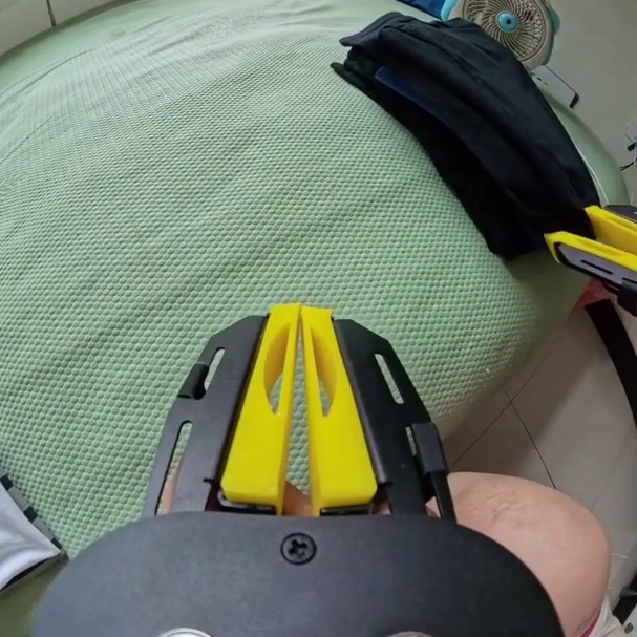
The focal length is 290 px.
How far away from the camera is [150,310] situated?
9.29 inches

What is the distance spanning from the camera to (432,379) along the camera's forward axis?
0.262 m

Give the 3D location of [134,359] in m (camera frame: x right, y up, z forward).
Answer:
(-0.157, -0.034, 0.221)

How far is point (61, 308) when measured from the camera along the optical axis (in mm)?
216

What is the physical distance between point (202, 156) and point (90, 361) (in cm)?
25.0

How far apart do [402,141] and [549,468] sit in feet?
3.807

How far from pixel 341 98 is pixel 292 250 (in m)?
0.277

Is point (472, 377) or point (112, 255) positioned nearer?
point (112, 255)

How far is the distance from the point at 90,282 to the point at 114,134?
226 mm

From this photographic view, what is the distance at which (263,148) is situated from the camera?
1.021 ft

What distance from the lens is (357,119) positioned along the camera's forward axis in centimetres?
34.9

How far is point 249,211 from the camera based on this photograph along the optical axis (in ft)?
0.923

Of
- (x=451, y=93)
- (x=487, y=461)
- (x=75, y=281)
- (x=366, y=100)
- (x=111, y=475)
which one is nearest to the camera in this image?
(x=111, y=475)

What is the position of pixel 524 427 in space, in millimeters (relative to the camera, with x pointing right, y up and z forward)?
(709, -365, 828)

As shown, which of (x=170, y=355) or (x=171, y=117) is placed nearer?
(x=170, y=355)

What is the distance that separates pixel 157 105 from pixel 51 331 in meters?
0.334

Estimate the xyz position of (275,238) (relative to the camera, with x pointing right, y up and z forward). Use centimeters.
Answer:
(-4.1, 7.7, 27.7)

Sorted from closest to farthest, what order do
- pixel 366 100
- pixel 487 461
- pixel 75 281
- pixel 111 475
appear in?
pixel 111 475 < pixel 75 281 < pixel 366 100 < pixel 487 461

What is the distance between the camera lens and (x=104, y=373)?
0.697 ft

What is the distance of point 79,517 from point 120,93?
56.6 centimetres

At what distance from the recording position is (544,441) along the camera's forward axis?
0.825 meters

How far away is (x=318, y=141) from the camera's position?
32.7 centimetres

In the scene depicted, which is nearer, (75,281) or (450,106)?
(75,281)
